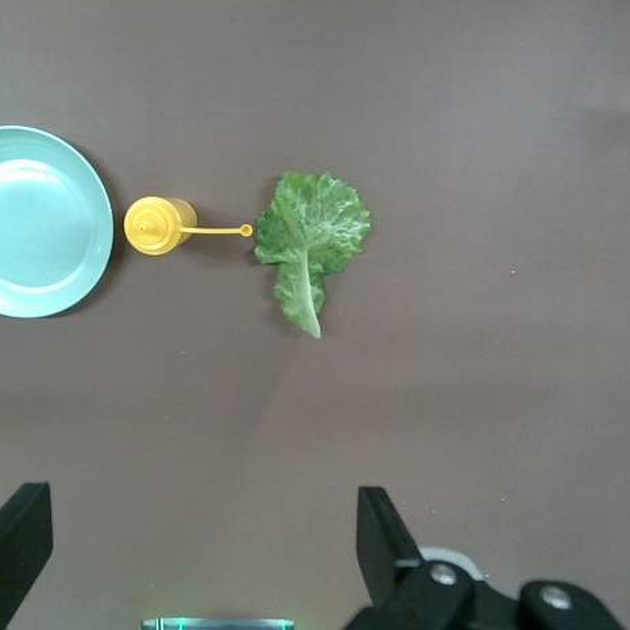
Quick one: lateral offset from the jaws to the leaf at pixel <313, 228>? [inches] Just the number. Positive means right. 3.5
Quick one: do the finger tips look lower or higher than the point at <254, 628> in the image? higher
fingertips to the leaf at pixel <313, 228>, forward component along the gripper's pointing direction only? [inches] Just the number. 15.7
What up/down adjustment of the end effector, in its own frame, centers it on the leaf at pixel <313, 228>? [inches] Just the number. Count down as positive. -3.9
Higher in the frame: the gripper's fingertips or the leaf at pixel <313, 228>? the leaf at pixel <313, 228>
